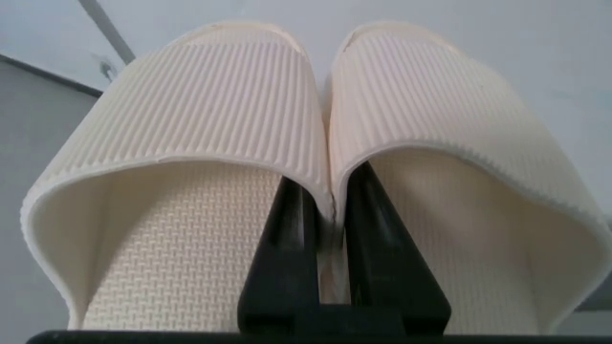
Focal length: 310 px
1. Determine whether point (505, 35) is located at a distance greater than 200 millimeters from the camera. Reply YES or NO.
YES
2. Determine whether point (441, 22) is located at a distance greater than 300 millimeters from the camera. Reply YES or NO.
YES
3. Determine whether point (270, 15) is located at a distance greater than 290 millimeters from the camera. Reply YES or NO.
YES
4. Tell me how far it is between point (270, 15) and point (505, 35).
36.7 centimeters
